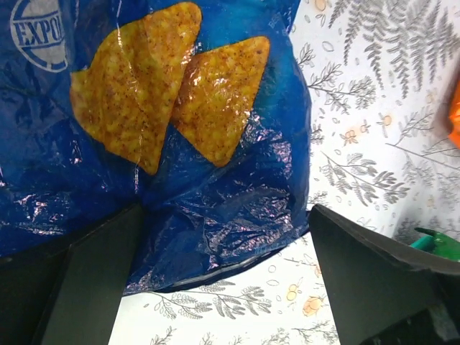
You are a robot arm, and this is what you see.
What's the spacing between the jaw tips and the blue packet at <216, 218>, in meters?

Estimated at 0.017 m.

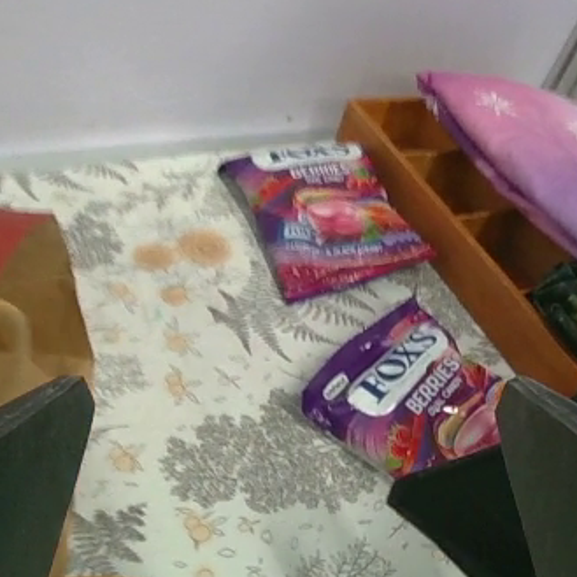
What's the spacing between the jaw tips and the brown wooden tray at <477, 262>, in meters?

Estimated at 0.406 m.

